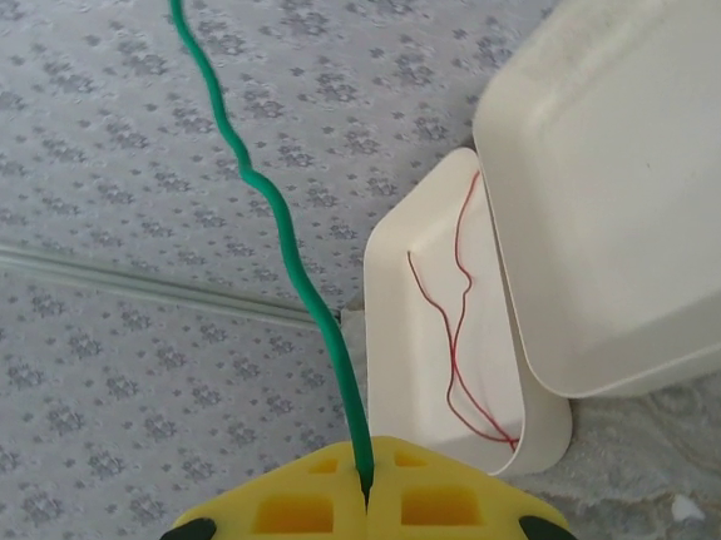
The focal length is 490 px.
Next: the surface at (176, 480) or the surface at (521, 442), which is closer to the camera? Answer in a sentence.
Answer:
Of the surface at (176, 480) and the surface at (521, 442), nearest the camera position is the surface at (521, 442).
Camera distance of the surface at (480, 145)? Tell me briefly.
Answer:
The scene depth at the surface at (480, 145) is 54.0 cm.
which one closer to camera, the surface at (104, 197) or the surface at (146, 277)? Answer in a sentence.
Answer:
Looking at the surface at (104, 197) and the surface at (146, 277), what sits nearer the lens is the surface at (104, 197).
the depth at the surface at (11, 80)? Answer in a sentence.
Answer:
The surface at (11, 80) has a depth from the camera of 51.8 cm.
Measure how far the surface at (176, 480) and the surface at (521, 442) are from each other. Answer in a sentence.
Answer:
The estimated distance from the surface at (521, 442) to the surface at (176, 480) is 55.2 cm.
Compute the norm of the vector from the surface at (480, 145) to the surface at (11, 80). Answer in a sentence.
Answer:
From the surface at (480, 145) to the surface at (11, 80) it is 50.7 cm.
